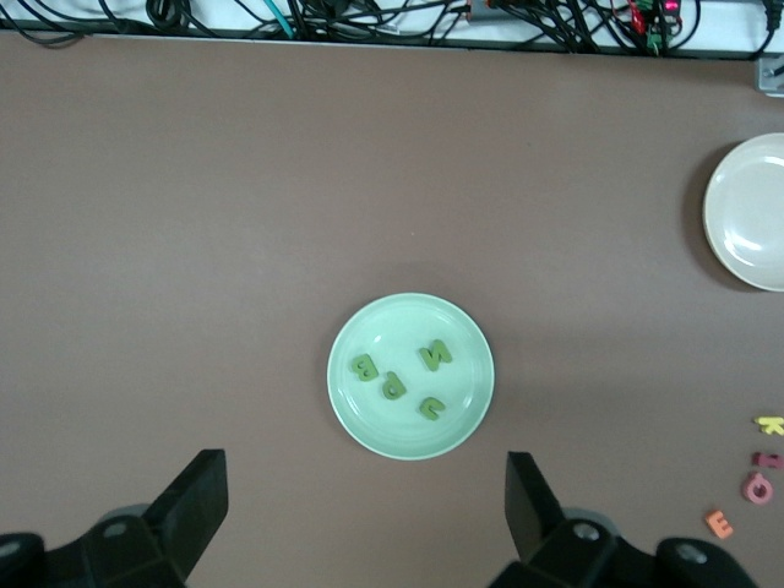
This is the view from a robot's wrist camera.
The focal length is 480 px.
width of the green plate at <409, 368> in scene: 8 inches
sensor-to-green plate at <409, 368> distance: 23 inches
